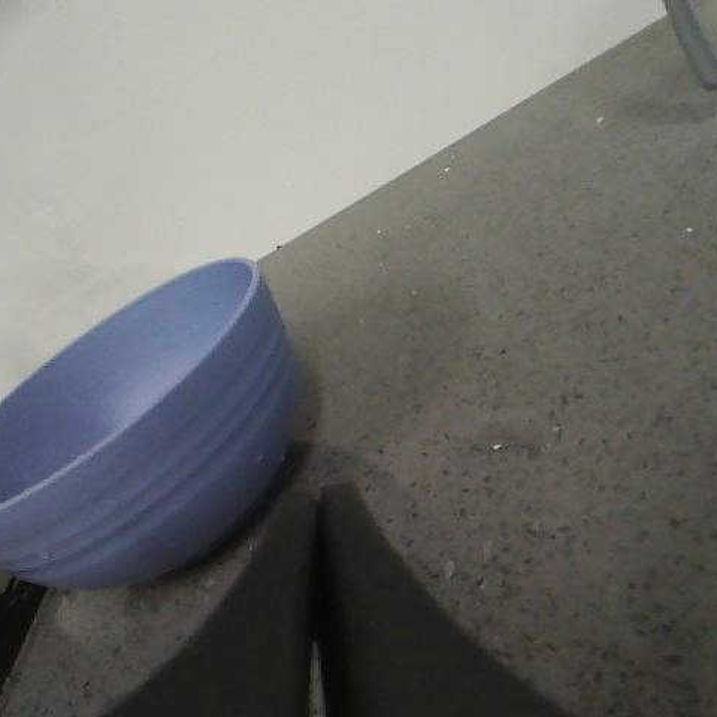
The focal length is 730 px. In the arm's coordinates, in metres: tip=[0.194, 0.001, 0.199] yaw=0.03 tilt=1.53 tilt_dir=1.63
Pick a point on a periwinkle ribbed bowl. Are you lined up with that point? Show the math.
Periwinkle ribbed bowl: at (133, 451)
Where the gripper would land if lowered straight down: below the picture
Gap right in the picture: about -0.065 m
Gap up in the picture: about 0.086 m
Picture right, in the arm's axes = (cos(yaw), sin(yaw)) = (cos(0.03), sin(0.03)) = (1.000, 0.030)
Picture up, in the arm's axes = (-sin(yaw), cos(yaw)) = (-0.030, 1.000)
Move = gap right * picture right + gap up * picture up = -0.065 * (1.000, 0.030) + 0.086 * (-0.030, 1.000) = (-0.068, 0.084) m
Target = tip + move = (0.194, 0.001) + (-0.068, 0.084) = (0.126, 0.085) m
Length of the move = sqrt((-0.068)^2 + 0.084^2) = 0.108 m
Lined up (within 0.02 m)? 0.108 >= 0.02, so no
